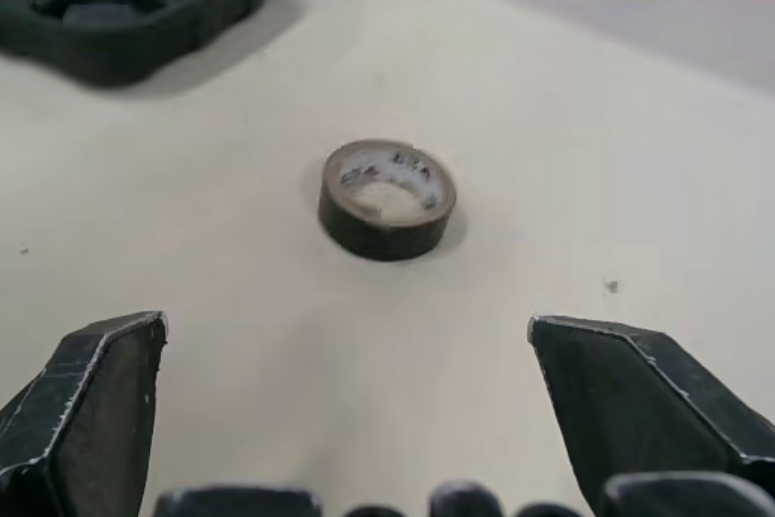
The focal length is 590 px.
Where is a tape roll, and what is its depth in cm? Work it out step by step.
Location: (388, 196)
Endpoints: (322, 193), (453, 209)
Apparent size = √((453 − 322)² + (209 − 193)²) = 132 px
True size ≈ 4.9 cm
Distance = focal length × true size / apparent size = 590 × 4.9 / 132 = 21.9 cm
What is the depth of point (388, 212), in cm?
22.6
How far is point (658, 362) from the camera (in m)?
0.071
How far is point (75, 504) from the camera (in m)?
0.061
